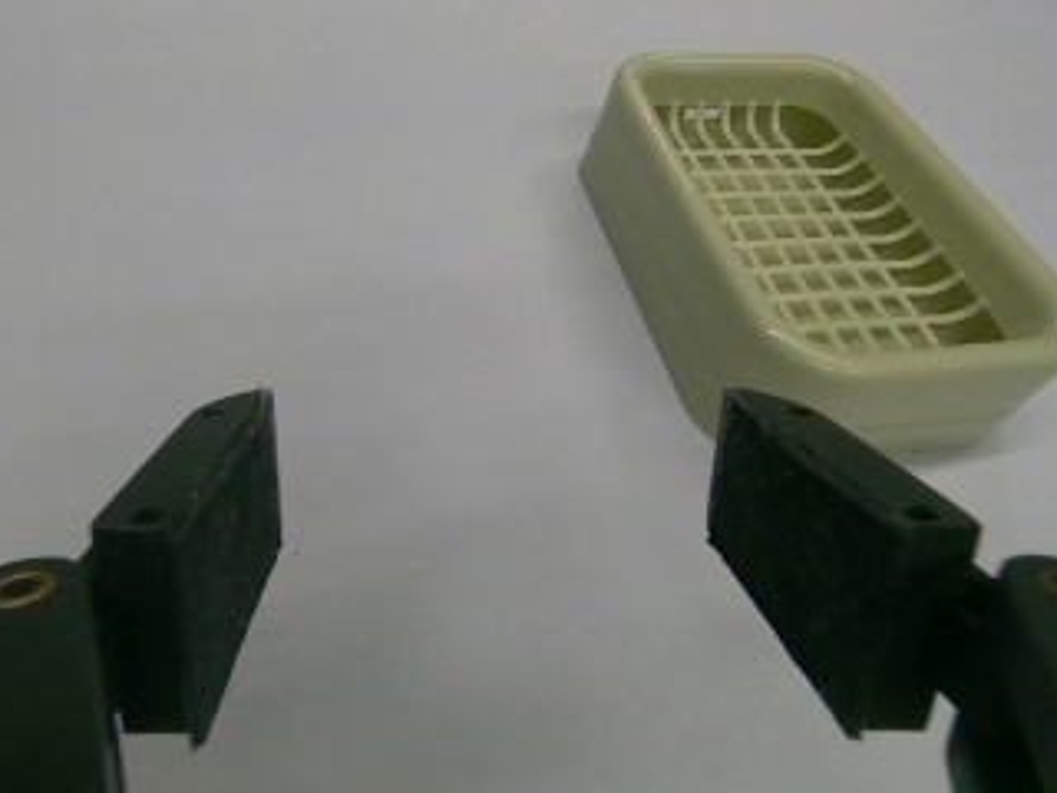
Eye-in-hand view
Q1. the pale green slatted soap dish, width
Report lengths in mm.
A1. 128

